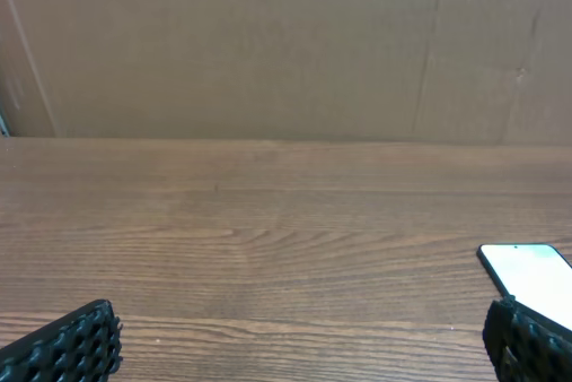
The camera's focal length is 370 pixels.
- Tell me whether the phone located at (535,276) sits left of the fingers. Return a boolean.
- False
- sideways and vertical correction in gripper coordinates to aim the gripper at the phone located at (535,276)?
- Right by 217 millimetres, then down by 141 millimetres.
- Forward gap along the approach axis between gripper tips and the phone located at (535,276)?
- About 190 millimetres.
